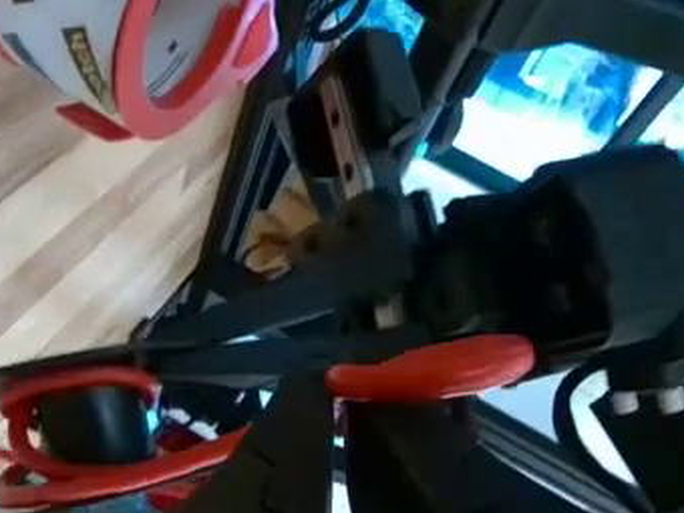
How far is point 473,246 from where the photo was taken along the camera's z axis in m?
0.197

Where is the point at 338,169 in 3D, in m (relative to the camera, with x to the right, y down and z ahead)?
(-0.002, -0.032, 0.242)

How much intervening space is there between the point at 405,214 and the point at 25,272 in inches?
8.32

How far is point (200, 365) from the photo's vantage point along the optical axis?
165 mm

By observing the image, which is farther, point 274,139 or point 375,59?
point 274,139

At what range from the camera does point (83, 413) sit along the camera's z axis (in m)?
0.149

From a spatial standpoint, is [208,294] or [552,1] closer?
[552,1]

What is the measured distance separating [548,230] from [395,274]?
0.137 feet

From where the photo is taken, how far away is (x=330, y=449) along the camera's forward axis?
2.77 inches

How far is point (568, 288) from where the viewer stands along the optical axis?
0.574 ft

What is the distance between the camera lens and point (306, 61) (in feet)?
1.598

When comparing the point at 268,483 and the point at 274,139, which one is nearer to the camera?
the point at 268,483

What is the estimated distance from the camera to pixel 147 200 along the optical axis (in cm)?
41.8

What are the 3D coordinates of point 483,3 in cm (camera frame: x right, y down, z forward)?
(8.2, -14.9, 39.7)

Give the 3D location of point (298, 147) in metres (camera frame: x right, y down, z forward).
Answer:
(-0.017, -0.041, 0.245)

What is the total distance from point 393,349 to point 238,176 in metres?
0.393

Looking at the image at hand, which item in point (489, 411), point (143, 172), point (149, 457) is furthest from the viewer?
point (489, 411)

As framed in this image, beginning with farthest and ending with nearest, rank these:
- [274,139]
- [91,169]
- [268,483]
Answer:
[274,139]
[91,169]
[268,483]

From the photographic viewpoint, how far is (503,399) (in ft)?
2.150

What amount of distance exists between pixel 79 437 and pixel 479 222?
127 mm

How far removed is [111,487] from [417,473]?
98mm

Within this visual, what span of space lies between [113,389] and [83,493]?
0.086 feet

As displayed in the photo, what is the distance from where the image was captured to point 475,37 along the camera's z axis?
0.411m
